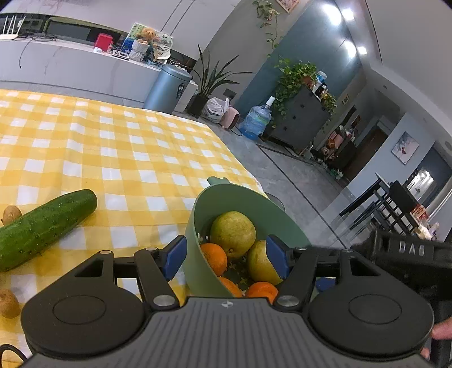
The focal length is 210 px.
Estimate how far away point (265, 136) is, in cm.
273.8
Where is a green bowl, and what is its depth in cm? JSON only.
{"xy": [222, 197], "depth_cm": 27.7}
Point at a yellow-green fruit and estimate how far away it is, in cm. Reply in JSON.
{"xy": [233, 230], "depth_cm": 25.8}
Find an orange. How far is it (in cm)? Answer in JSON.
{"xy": [214, 253], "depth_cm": 23.2}
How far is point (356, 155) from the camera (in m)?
4.483
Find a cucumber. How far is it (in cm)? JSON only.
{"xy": [55, 219], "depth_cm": 14.9}
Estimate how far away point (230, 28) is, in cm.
164.0
